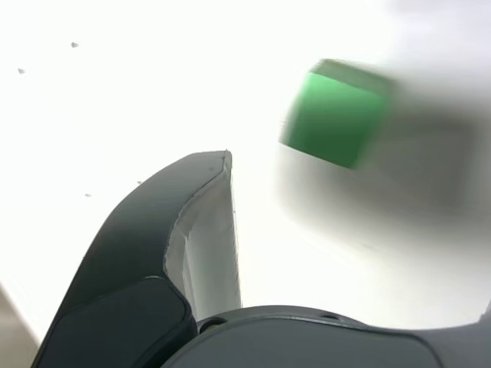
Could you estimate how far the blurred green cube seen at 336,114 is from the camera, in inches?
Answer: Depth: 7.2 inches.
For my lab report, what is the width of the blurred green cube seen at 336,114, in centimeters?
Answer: My estimate is 4.0 centimeters.
